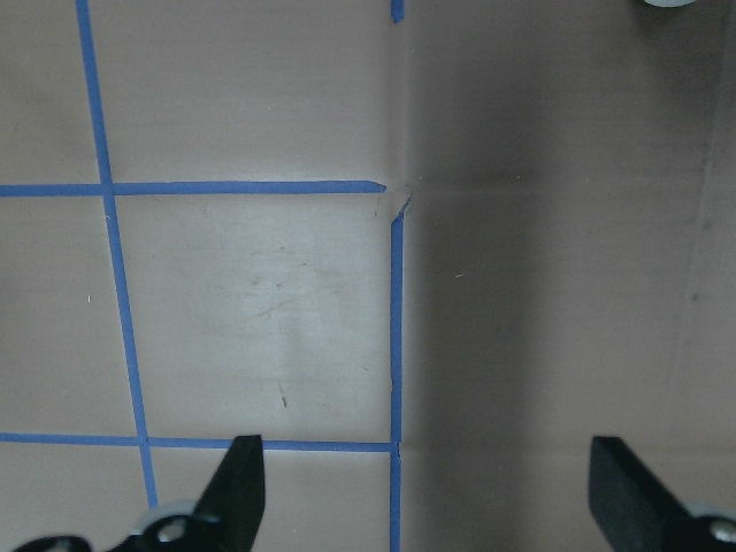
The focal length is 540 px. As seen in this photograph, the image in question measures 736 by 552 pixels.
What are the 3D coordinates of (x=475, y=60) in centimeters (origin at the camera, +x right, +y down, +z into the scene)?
(7.3, -15.9, 39.9)

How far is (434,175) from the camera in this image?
0.42 m

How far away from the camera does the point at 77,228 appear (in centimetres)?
45.0

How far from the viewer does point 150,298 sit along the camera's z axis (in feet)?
1.52

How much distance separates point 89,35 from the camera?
40.6cm

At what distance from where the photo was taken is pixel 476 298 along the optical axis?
450 millimetres

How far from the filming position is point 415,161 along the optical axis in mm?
422

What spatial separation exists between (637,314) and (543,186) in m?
0.14

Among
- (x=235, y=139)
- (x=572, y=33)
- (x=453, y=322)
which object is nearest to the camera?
(x=572, y=33)

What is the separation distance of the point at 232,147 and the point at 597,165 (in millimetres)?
285

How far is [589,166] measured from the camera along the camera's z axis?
16.38 inches

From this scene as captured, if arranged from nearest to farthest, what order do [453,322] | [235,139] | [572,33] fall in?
1. [572,33]
2. [235,139]
3. [453,322]

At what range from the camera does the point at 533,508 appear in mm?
504

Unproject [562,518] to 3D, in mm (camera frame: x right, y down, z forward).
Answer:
(174, 229, 506)

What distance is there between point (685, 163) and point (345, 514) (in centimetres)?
42.6

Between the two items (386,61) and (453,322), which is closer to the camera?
(386,61)

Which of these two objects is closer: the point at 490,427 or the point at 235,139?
the point at 235,139

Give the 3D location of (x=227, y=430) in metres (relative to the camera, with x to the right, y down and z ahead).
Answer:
(-0.139, 0.144, 0.497)

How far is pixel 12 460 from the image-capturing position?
0.52 m

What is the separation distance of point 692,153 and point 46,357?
1.873ft

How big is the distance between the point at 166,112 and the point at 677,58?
38.7 centimetres

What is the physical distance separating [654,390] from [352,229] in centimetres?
29.6
